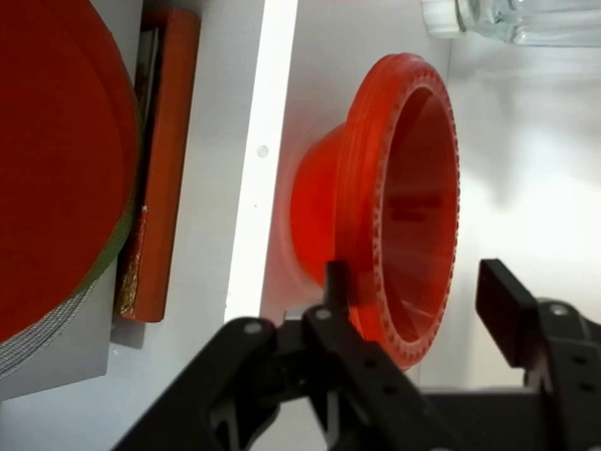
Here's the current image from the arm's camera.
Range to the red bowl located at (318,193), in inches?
Around 8.1 in.
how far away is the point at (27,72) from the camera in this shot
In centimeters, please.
Around 49.0 cm.
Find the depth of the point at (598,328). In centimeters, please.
Around 12.0 cm.
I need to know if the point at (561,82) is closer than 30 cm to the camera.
No.
